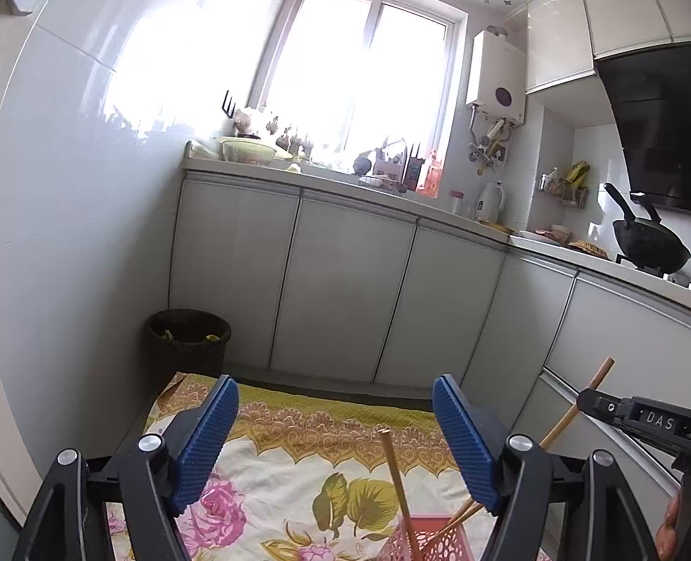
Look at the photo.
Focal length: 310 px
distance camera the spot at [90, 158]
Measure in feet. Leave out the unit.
1.3

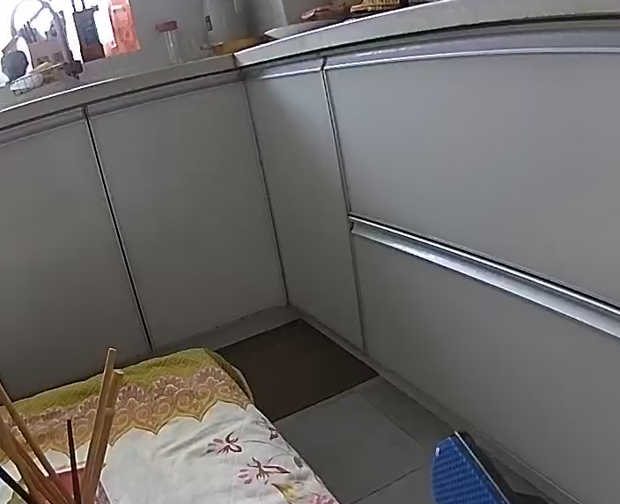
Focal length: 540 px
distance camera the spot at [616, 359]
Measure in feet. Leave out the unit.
2.0

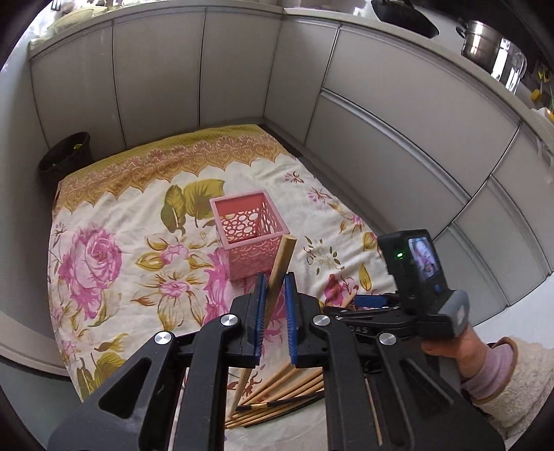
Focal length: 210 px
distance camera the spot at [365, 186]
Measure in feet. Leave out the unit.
2.7

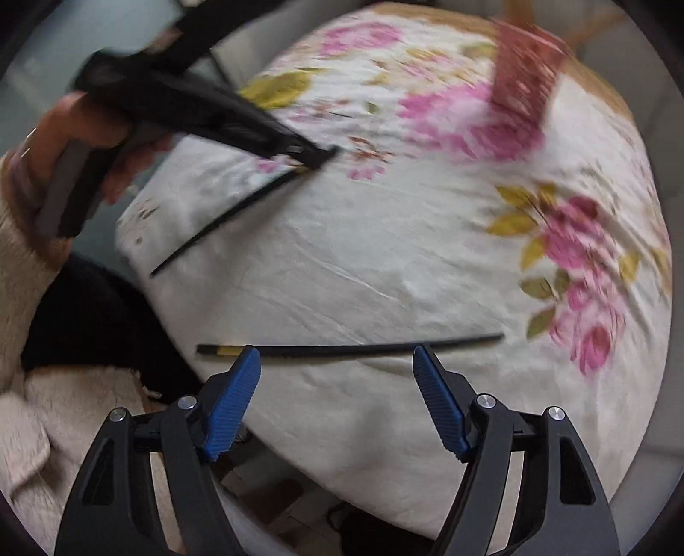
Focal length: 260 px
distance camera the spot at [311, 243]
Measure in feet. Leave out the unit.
0.5

